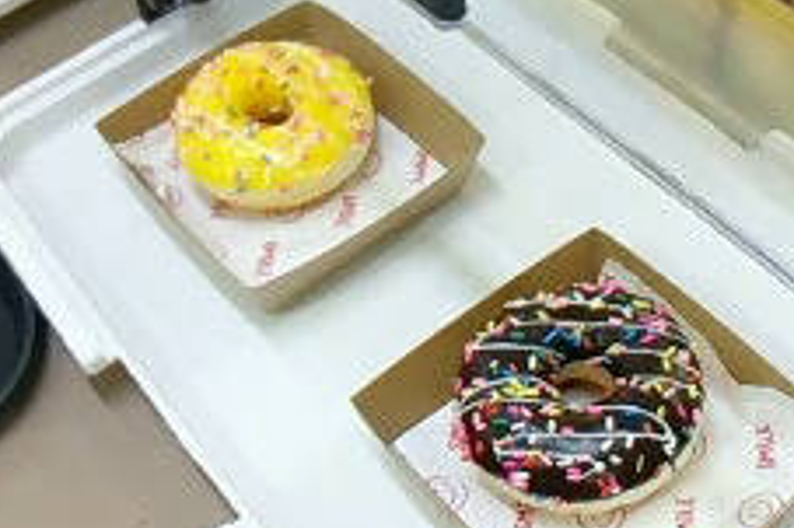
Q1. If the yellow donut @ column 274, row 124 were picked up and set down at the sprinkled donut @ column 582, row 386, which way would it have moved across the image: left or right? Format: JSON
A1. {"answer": "right"}

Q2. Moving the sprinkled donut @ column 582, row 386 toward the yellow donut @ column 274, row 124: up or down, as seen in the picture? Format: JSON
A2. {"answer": "up"}

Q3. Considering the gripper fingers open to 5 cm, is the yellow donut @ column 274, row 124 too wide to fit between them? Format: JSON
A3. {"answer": true}

